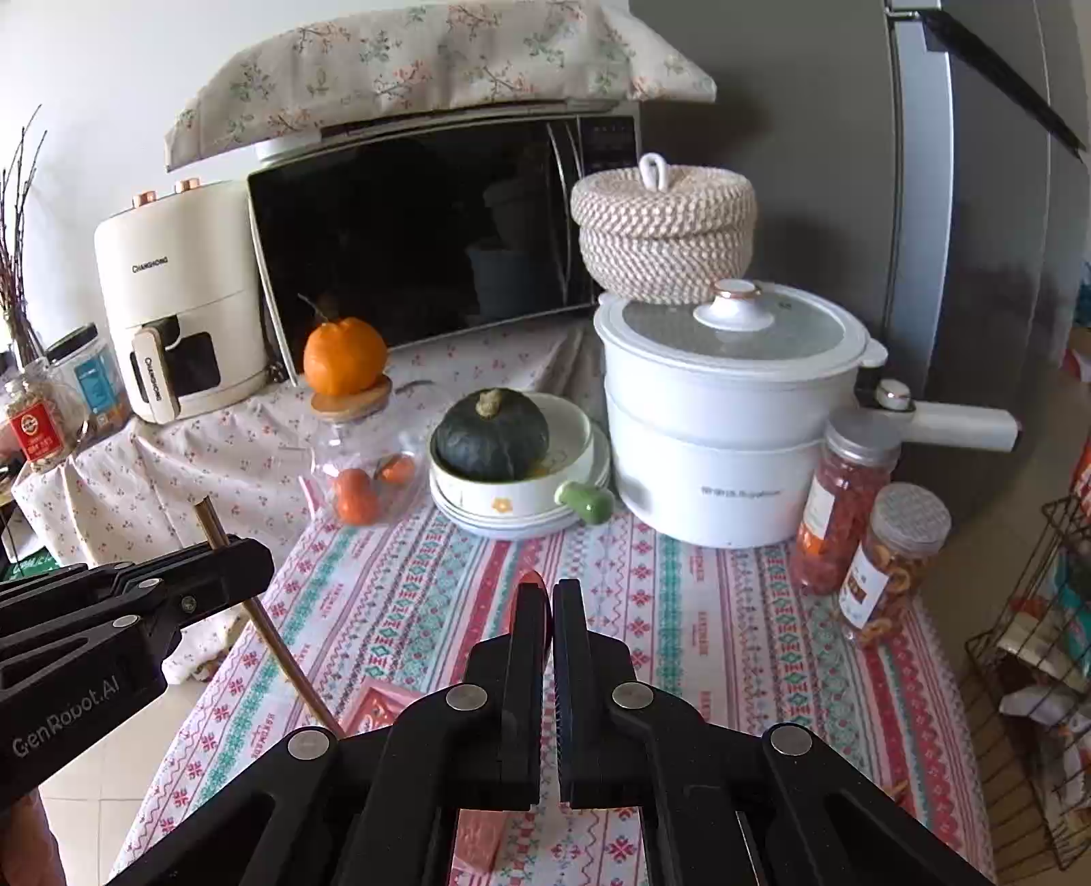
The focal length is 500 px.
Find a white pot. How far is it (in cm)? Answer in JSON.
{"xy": [721, 395], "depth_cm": 33.1}
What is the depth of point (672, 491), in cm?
40.3
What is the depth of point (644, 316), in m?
0.413
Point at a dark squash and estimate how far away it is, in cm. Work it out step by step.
Location: (494, 435)
Edges: (434, 435), (548, 435)
Size in the image = 548 - 434 = 114 px
Actual size ≈ 10.6 cm
Depth = focal length · actual size / size in the image = 500 · 10.6 / 114 = 46.5 cm
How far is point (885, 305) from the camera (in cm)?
47.2
